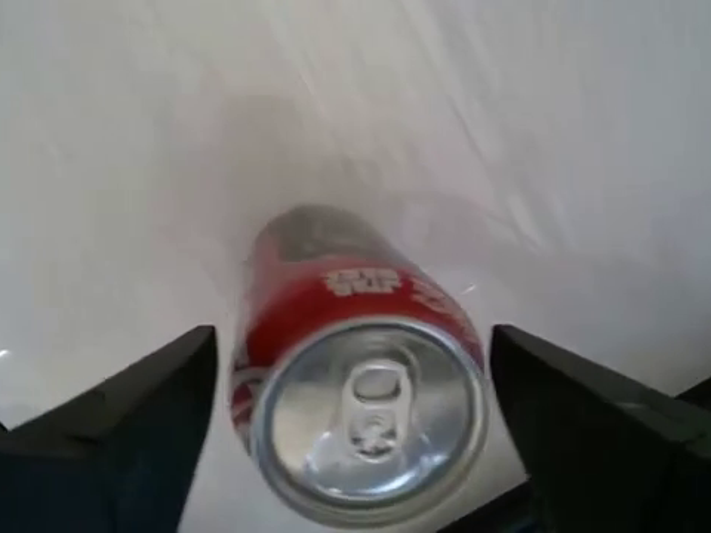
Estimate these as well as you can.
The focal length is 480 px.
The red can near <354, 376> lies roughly 11 millimetres from the fingertips.
